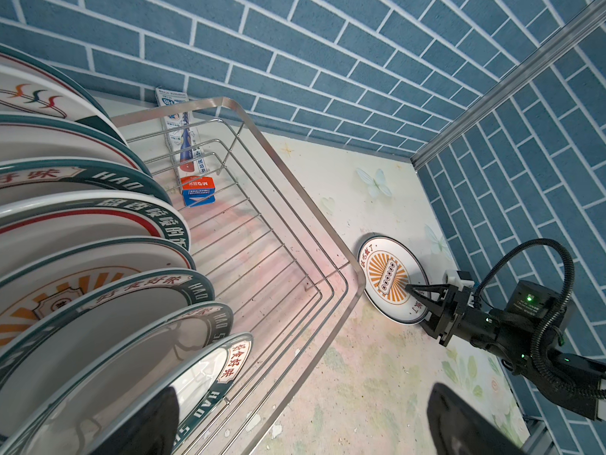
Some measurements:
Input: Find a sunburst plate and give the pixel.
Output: (380,271)
